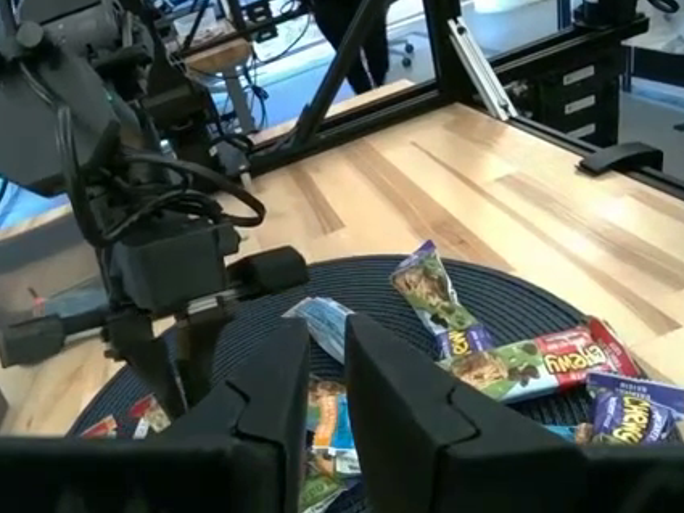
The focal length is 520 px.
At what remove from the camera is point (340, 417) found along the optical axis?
286 millimetres

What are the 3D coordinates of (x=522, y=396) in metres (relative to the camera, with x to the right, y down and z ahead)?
(0.095, 0.075, 0.293)

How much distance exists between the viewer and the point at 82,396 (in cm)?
40.5

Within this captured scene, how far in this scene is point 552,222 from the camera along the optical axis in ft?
1.48

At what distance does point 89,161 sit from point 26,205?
153.20 inches

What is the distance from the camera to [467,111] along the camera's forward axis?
2.312 feet

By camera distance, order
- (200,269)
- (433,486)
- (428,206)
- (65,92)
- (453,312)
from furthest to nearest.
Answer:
(428,206)
(453,312)
(200,269)
(65,92)
(433,486)

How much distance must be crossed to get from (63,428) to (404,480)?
392mm

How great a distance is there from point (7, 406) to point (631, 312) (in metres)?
0.48

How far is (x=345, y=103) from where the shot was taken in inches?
32.18

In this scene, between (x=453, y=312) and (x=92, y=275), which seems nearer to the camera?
(x=453, y=312)

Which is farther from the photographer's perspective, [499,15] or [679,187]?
[499,15]

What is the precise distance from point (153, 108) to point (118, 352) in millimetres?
409

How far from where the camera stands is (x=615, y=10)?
772 millimetres

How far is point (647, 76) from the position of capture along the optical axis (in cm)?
247.1

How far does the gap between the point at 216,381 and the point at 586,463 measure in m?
0.37

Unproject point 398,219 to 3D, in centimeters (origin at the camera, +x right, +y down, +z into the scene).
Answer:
(5.3, -3.6, 51.8)

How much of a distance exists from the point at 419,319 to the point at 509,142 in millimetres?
299

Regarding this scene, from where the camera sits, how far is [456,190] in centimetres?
53.5

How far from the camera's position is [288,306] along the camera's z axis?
436 millimetres

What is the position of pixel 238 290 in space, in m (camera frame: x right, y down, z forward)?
(-0.065, 0.021, 0.319)

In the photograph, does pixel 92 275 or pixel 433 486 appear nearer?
pixel 433 486

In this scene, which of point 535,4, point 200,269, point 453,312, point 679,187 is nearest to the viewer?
point 200,269
